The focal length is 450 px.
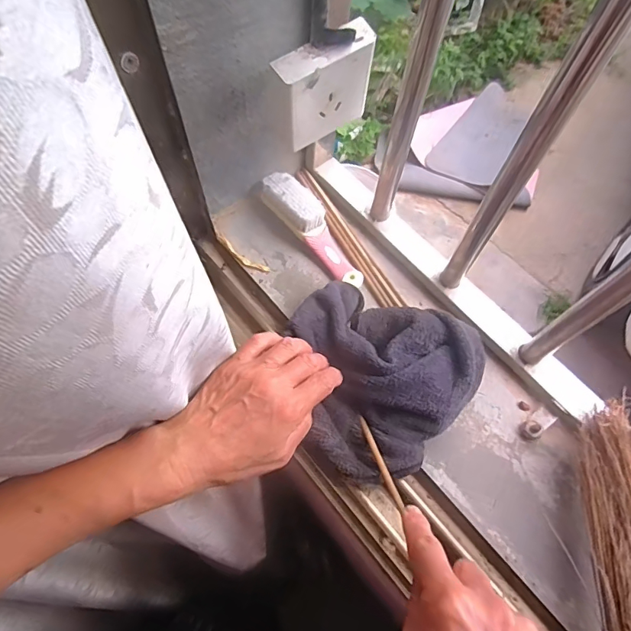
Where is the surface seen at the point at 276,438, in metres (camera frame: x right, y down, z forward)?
(-0.029, 0.089, 0.324)

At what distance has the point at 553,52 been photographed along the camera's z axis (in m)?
1.986

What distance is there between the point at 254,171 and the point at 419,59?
0.214 metres

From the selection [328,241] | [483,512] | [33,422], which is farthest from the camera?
[328,241]

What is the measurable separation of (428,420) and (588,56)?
0.889ft

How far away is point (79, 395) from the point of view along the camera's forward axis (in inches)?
6.54

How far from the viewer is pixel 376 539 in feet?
1.189

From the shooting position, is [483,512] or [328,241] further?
[328,241]

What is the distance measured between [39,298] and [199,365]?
20.6cm

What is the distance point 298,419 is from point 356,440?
74mm

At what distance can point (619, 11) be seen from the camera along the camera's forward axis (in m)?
0.229

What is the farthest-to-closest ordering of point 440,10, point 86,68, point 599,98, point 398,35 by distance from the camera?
1. point 599,98
2. point 398,35
3. point 440,10
4. point 86,68

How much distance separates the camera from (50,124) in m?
0.090

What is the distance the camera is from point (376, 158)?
1.776 meters

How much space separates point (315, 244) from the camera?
48.1cm

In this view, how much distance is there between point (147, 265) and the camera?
0.516 ft

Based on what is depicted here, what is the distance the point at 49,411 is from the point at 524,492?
0.392m

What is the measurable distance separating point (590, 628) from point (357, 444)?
0.740ft

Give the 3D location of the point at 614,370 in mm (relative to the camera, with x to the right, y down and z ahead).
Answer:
(852, 156, 1286)

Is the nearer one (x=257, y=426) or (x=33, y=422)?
(x=33, y=422)

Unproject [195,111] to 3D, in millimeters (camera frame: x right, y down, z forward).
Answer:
(-101, -171, 374)

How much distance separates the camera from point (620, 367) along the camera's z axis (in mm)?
1267

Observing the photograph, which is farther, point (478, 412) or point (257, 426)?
point (478, 412)
